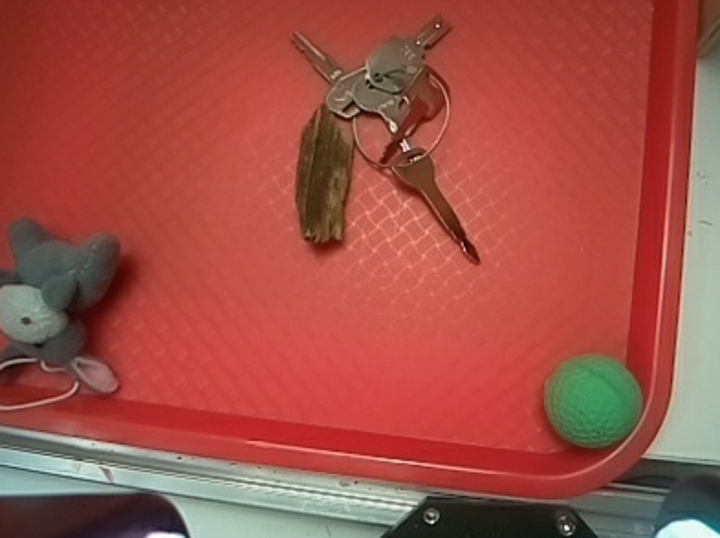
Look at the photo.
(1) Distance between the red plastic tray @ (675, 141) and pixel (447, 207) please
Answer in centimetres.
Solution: Just about 11.1 centimetres.
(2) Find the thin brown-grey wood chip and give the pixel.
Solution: (325, 176)
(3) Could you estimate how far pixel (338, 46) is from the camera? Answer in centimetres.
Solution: I'd say 31.0 centimetres.
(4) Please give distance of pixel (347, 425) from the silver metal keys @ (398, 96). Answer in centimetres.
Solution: About 15.9 centimetres apart.
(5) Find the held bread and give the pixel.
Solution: This photo doesn't show any held bread.
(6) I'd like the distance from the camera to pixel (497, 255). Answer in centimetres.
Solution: Its depth is about 28.6 centimetres.
